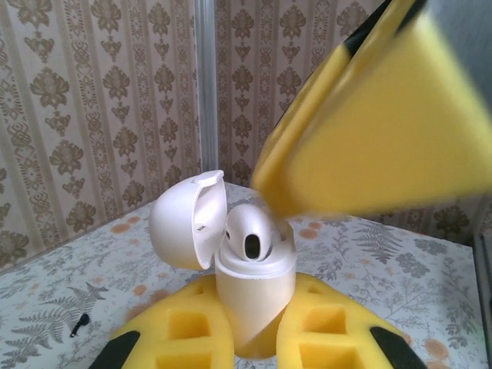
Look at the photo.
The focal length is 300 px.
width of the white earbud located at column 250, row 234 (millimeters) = 11
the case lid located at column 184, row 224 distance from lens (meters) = 0.066
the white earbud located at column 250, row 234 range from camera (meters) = 0.067
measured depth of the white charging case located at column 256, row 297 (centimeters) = 6.7
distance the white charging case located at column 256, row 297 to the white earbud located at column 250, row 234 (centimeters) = 1.4
